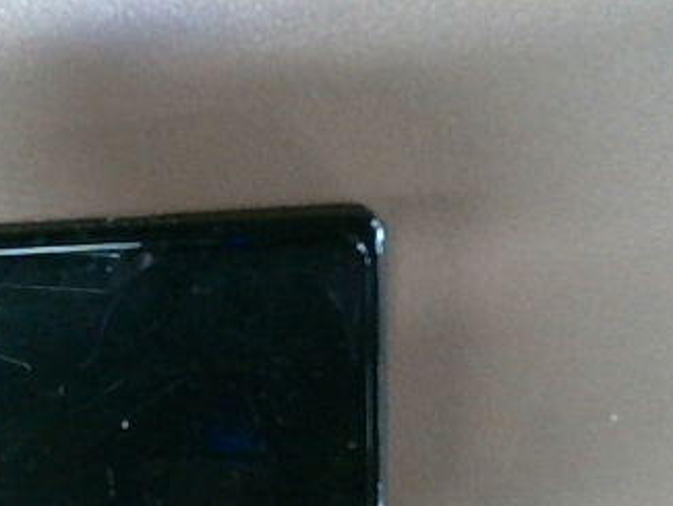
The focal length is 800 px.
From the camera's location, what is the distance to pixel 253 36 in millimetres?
118

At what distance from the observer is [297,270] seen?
115 mm

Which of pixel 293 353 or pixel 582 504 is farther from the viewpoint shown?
pixel 582 504

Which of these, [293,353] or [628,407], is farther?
[628,407]

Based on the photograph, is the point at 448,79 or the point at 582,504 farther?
the point at 582,504

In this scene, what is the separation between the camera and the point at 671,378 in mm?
139

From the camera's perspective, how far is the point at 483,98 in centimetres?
12.4

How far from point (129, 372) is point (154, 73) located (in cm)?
4.4

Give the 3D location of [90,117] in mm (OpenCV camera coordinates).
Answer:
(-36, -20, 118)

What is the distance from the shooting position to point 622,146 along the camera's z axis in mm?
129

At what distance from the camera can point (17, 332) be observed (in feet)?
0.37

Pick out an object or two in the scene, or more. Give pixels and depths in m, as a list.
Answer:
- slim black phone (145, 453): 0.117 m

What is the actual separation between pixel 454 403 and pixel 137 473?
5.4 centimetres

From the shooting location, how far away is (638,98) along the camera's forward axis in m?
0.13

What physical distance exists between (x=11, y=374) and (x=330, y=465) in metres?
0.05

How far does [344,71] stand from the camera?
121 millimetres

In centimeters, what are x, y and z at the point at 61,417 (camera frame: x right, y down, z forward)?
(-4.1, 2.5, 11.5)

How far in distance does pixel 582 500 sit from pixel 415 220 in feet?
0.20
